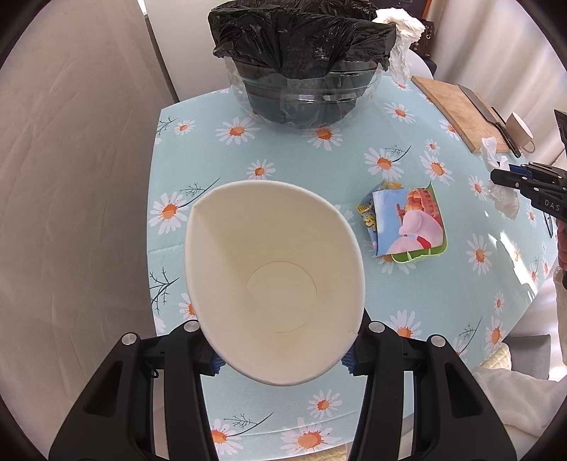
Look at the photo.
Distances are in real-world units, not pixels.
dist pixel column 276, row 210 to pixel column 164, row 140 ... 0.325 m
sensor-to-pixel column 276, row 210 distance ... 0.093 m
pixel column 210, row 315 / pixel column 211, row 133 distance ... 0.310 m
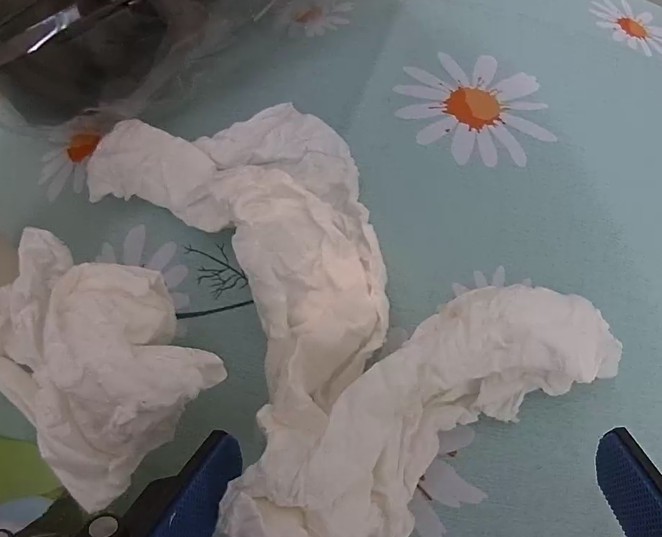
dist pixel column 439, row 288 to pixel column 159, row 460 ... 0.113 m
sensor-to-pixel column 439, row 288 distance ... 0.141 m
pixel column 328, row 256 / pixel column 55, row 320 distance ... 0.084 m
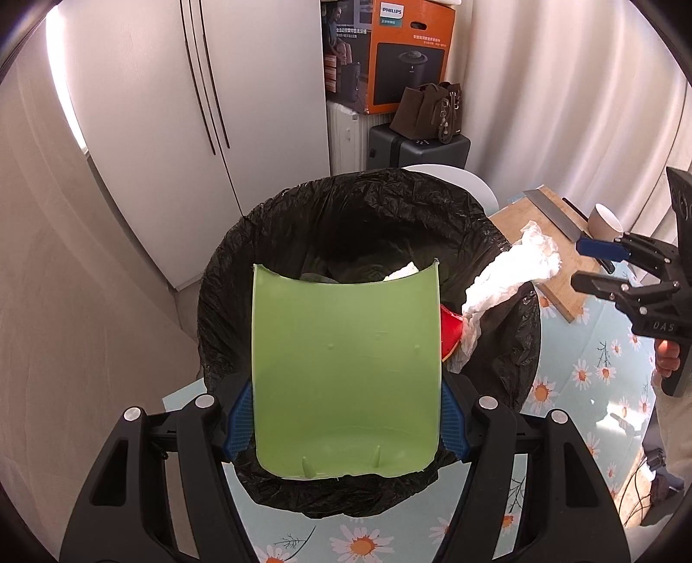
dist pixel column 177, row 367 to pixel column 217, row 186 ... 0.748 m
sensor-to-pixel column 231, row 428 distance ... 0.066 m
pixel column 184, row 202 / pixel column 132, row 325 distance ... 0.596 m
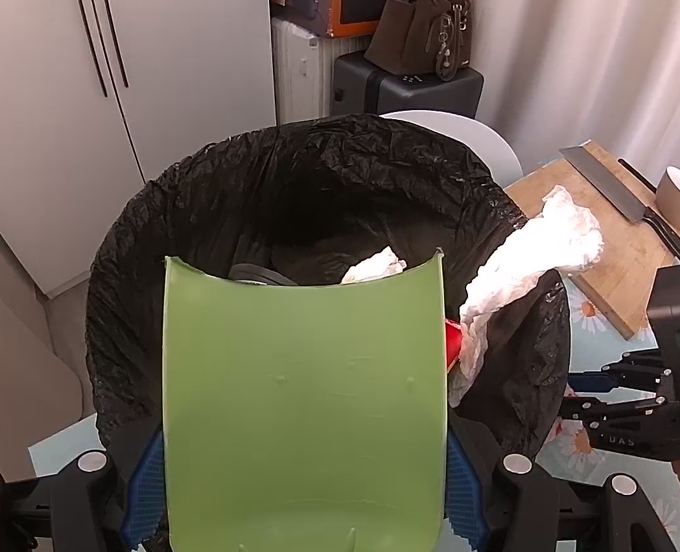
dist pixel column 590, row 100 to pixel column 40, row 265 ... 1.726 m
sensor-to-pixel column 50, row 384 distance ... 0.776 m
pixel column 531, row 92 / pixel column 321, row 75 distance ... 0.610 m
